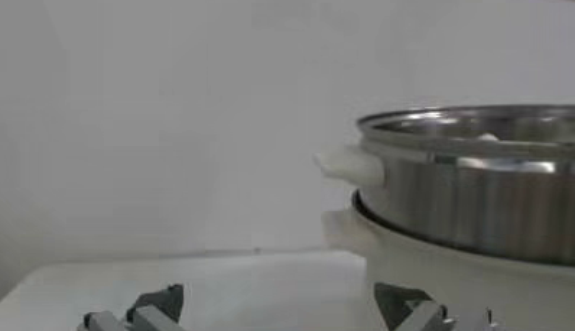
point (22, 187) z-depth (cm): 64.3
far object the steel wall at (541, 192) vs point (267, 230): point (267, 230)
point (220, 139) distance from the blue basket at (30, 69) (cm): not in this picture
